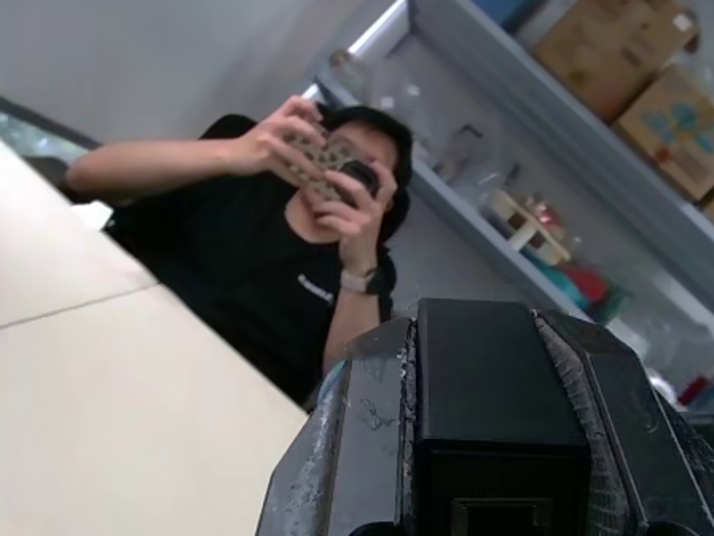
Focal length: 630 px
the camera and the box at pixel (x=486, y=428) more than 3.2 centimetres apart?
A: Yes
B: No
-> A
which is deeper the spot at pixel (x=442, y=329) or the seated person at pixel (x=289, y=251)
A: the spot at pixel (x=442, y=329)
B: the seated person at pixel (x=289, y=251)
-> B
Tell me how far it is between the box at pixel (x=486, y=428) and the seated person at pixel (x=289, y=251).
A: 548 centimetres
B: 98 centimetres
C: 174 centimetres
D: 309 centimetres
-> B
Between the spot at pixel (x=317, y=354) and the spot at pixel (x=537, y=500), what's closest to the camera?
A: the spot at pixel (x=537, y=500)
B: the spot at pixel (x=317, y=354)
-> A
